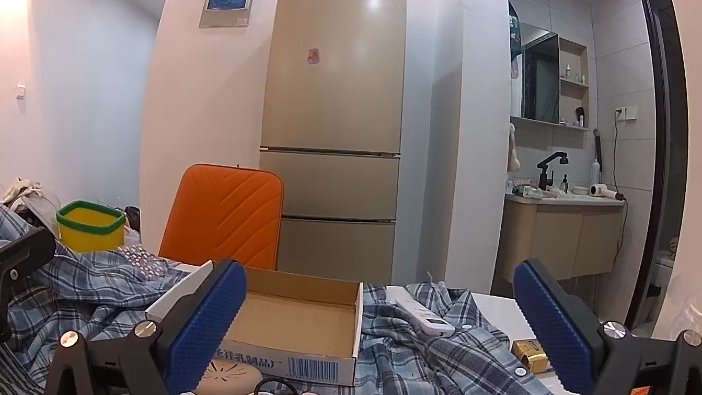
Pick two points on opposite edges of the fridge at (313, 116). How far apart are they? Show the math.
True size ≈ 52.0 cm
Endpoints: (263, 113), (401, 122)
Apparent size = sqrt((401 - 263)^2 + (122 - 113)^2) = 138 px
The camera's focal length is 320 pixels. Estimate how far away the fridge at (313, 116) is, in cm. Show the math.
Depth = focal length * true size / apparent size = 320 * 52.0 / 138 = 120.6 cm
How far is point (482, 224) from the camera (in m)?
1.330
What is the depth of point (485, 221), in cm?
133.2
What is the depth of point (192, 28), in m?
1.552
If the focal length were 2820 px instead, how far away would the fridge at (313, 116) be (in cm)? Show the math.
Depth = focal length * true size / apparent size = 2820 * 52.0 / 138 = 1062.6 cm
